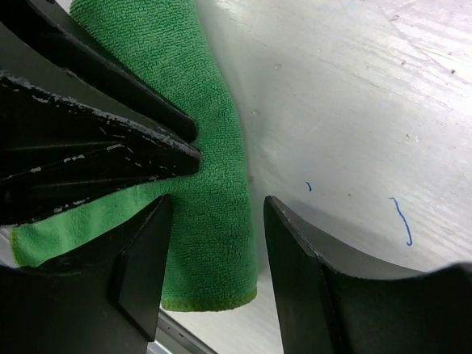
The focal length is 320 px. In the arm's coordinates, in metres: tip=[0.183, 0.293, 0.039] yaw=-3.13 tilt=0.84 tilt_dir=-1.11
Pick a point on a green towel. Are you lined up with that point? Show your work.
Green towel: pixel (144, 20)
Going straight down, the gripper lands at: (216, 203)
Offset right in the picture ~ -0.029 m
Offset up in the picture ~ 0.082 m
Picture right, in the arm's axes = (cos(yaw), sin(yaw)) = (cos(-3.13), sin(-3.13)) = (-1.000, -0.012)
Picture up, in the arm's axes = (-sin(yaw), cos(yaw)) = (0.012, -1.000)
Move = offset right * picture right + offset up * picture up = -0.029 * (-1.000, -0.012) + 0.082 * (0.012, -1.000) = (0.030, -0.082) m
Goal = tip + move = (0.183, 0.293) + (0.030, -0.082) = (0.213, 0.211) m
Distance to move = sqrt(0.030**2 + (-0.082)**2) = 0.087 m
Lined up (within 0.02 m)? 0.087 >= 0.02, so no
